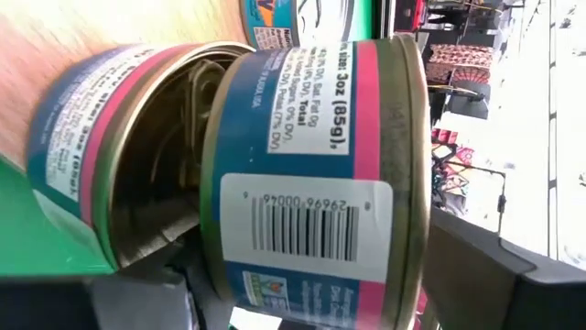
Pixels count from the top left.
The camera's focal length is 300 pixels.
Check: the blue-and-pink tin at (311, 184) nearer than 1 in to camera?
No
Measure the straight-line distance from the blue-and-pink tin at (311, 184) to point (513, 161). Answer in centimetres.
462.9
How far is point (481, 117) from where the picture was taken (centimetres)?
397.0
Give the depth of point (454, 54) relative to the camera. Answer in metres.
4.229
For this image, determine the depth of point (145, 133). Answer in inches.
3.2
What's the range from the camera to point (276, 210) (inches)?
2.6
